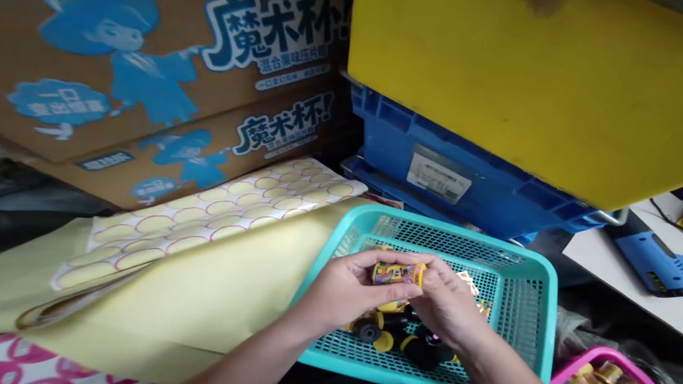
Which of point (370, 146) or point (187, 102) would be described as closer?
point (187, 102)

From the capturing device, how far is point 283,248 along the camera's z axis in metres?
0.407

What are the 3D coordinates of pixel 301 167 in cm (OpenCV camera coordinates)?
(-7.5, -6.5, 58.4)

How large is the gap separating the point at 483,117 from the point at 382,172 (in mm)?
303

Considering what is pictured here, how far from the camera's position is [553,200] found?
0.839 feet

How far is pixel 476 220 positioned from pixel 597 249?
282 millimetres

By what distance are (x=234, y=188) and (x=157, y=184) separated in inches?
3.95

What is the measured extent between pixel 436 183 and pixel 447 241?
0.130 metres

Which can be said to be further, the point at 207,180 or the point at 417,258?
the point at 207,180

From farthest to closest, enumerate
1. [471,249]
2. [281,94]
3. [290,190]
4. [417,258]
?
[290,190], [281,94], [471,249], [417,258]

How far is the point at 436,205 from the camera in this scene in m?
0.464

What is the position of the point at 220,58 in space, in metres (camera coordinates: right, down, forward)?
(-0.121, -0.186, 0.335)

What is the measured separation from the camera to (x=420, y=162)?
40.6cm

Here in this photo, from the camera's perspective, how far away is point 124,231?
1.483ft

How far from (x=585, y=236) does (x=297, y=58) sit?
650mm

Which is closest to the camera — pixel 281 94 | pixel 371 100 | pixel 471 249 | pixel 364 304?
pixel 364 304

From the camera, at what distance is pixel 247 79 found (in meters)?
0.379

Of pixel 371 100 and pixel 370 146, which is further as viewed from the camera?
pixel 370 146

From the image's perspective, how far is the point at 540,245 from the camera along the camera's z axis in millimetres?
627

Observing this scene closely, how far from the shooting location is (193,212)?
48.0 cm

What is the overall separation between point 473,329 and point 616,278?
44.4 cm

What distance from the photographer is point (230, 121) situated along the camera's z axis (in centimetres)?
44.5

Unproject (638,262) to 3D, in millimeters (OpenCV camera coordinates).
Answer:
(574, 178, 374)
